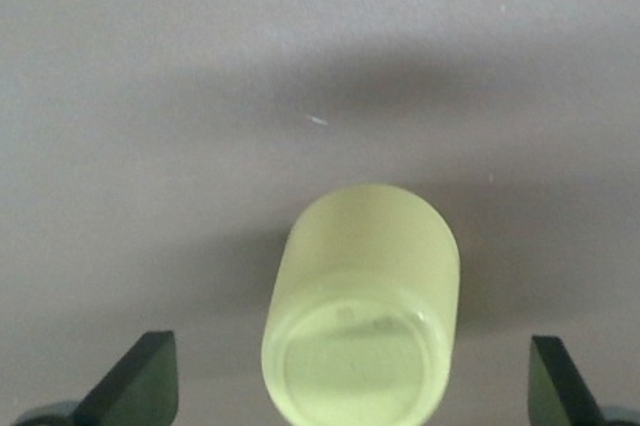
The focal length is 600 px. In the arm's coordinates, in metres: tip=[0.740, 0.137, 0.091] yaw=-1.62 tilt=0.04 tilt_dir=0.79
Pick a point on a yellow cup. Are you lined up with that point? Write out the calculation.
Yellow cup: pixel (361, 318)
Going straight down, the gripper lands at: (361, 338)
Offset right in the picture ≈ 0.001 m
Offset up in the picture ≈ 0.006 m
Picture right, in the arm's axes = (cos(yaw), sin(yaw)) = (cos(-1.62), sin(-1.62)) = (-0.049, -0.999)
Picture up, in the arm's axes = (-sin(yaw), cos(yaw)) = (0.999, -0.049)
Move = offset right * picture right + offset up * picture up = 0.001 * (-0.049, -0.999) + 0.006 * (0.999, -0.049) = (0.006, -0.001) m
Goal = tip + move = (0.740, 0.137) + (0.006, -0.001) = (0.746, 0.136) m
Length of the move = sqrt(0.006^2 + (-0.001)^2) = 0.006 m
Lined up (within 0.02 m)? 0.006 < 0.02, so yes
